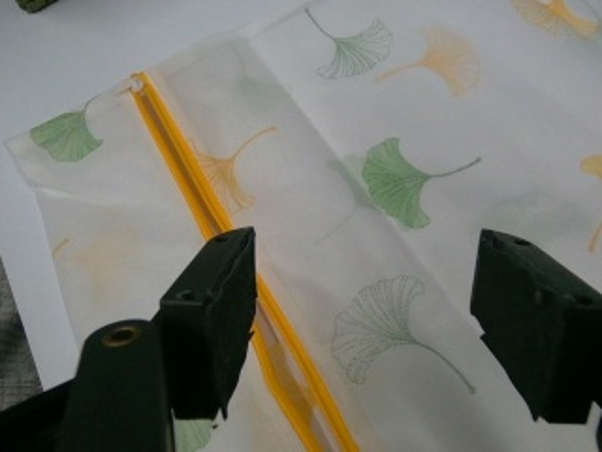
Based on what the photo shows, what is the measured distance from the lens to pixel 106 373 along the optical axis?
0.195 feet

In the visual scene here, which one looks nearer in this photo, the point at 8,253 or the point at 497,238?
the point at 497,238

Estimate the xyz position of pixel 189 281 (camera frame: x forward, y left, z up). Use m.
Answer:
(0.078, 0.021, -0.010)

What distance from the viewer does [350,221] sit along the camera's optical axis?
20.7 cm

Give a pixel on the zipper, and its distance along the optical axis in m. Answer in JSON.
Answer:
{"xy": [200, 189], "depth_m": 0.227}

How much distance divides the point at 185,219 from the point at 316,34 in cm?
14.8

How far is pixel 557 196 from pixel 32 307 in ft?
0.897

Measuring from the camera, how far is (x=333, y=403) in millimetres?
173

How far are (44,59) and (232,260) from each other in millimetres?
295

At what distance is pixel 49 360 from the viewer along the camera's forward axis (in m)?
0.204

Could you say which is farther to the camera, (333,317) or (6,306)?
(6,306)

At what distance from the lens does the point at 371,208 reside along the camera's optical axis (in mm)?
209

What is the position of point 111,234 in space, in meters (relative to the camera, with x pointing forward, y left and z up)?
(0.225, 0.101, -0.005)

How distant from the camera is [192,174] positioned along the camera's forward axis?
23.2 cm

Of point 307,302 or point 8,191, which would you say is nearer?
point 307,302

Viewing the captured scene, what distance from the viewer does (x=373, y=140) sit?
0.228 meters

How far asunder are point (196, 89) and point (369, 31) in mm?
117

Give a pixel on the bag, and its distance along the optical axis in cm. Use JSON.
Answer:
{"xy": [454, 113], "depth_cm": 22.7}

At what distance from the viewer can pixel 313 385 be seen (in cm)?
17.7
